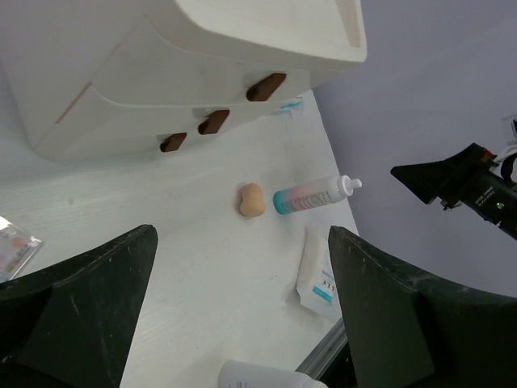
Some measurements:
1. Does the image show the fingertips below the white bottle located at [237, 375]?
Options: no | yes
no
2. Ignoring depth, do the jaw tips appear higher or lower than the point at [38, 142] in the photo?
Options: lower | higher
lower
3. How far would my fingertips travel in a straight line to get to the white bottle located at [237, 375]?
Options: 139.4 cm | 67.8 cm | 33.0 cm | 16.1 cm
33.0 cm
